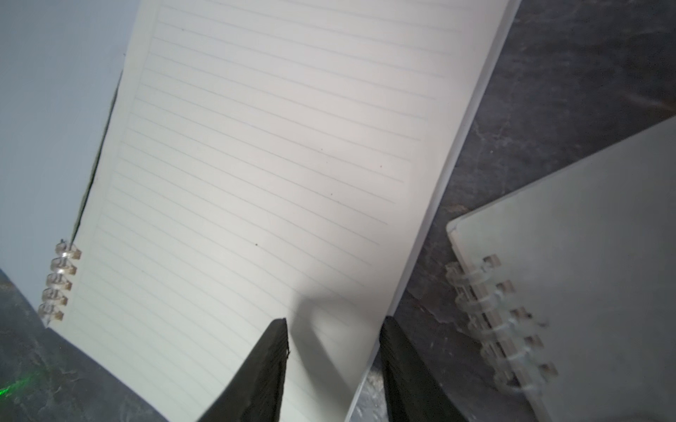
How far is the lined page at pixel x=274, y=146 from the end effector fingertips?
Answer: Distance is 8.4 centimeters.
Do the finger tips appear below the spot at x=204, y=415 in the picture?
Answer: No.
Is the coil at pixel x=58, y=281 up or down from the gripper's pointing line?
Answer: It's down.
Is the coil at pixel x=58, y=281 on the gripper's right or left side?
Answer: Left, judging by the image.
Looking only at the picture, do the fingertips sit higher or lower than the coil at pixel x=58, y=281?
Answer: The fingertips are lower in the picture.
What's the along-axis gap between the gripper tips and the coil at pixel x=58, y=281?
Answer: Still 5.4 centimeters.
